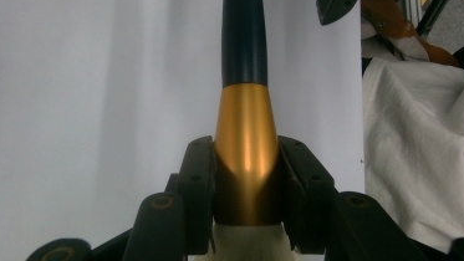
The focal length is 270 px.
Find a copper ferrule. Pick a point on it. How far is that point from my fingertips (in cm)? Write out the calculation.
Where the fingertips would meet: at (242, 160), depth ≈ 11.4 cm
Copper ferrule: at (246, 147), depth ≈ 7.8 cm
Forward = object depth - fingertip depth = 7.8 - 11.4 = -3.6 cm
Right of the fingertips ≈ -0.2 cm
Down from the fingertips ≈ -0.6 cm
Straight-line distance = √(forward² + right² + down²) = √((-3.6)² + (-0.2)² + (-0.6)²) = 3.7 cm
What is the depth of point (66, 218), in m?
0.151
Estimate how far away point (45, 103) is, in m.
0.159
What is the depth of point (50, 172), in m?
0.153
